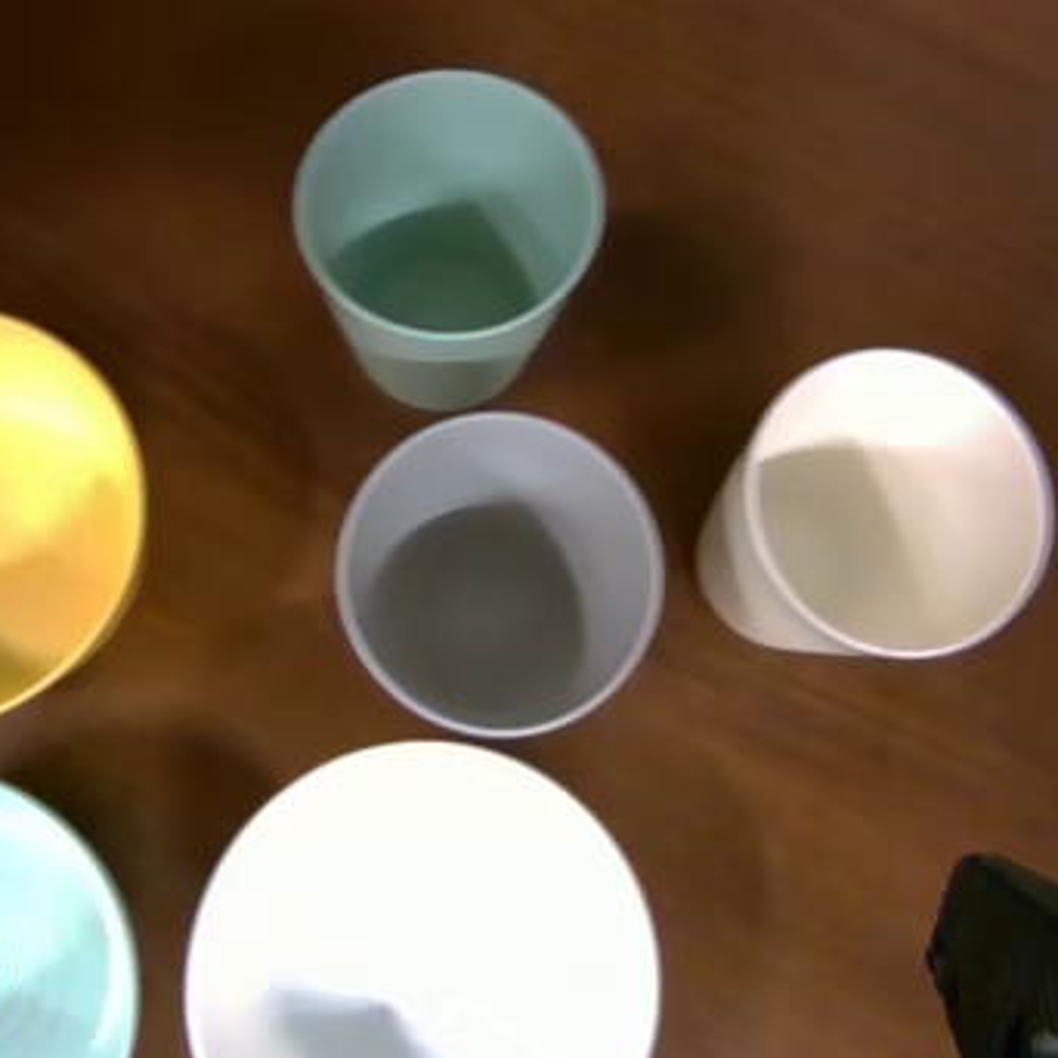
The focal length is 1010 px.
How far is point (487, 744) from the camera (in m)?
0.312
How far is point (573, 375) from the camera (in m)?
0.337
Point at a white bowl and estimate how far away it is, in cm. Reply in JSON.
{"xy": [422, 963], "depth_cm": 29.4}
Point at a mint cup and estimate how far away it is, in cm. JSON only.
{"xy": [450, 180], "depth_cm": 29.9}
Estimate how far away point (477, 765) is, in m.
0.268
